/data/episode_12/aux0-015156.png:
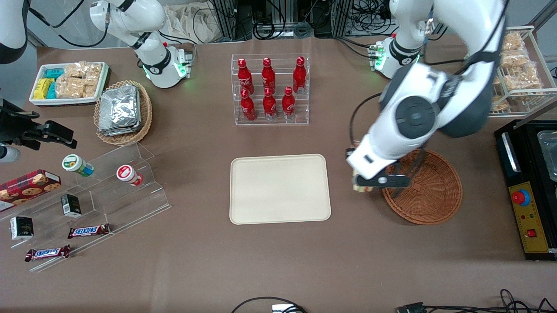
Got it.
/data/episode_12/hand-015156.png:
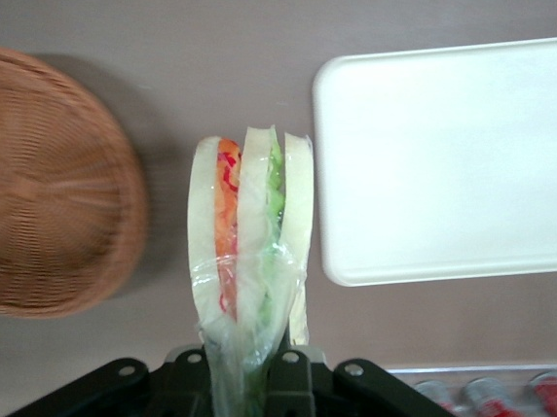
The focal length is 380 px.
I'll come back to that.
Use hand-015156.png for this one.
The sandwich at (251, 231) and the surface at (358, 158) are 31.6 cm apart.
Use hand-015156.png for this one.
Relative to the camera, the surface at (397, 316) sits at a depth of 49.3 cm.
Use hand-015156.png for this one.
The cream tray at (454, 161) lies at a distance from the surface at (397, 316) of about 21.1 cm.
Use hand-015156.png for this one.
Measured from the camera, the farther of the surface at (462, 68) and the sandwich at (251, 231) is the surface at (462, 68).
